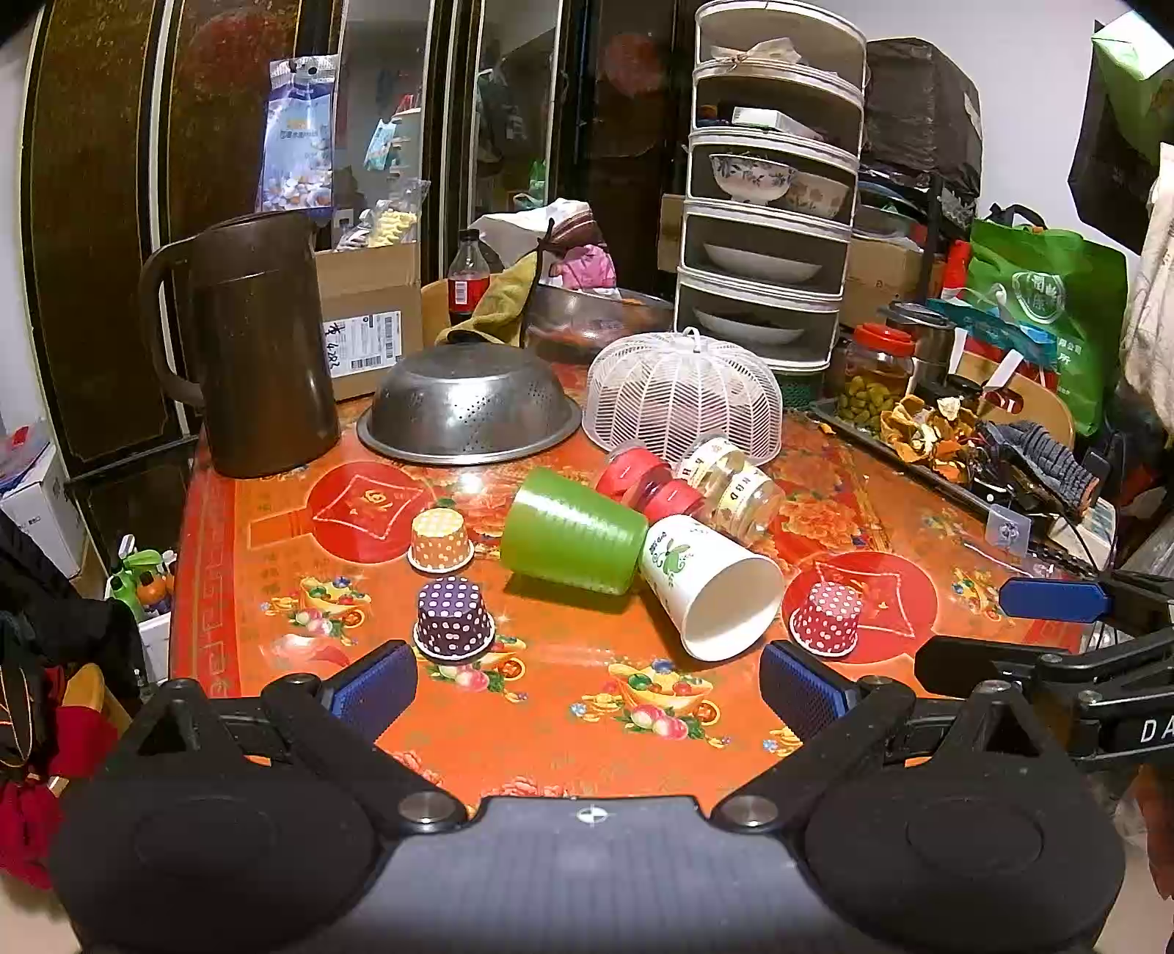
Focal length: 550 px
1. Let me know the depth of the steel colander. Report lengths in cm.
Approximately 53.1 cm
2. The red patterned table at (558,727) is how far from the green cup at (569,530)? Report lengths in cm.
Approximately 12.1 cm
3. I'd like to know the width of the green cup at (569,530). Report lengths in cm.
Approximately 8.7 cm
4. The green cup at (569,530) or the white paper cup at (709,588), which one's closer?
The white paper cup
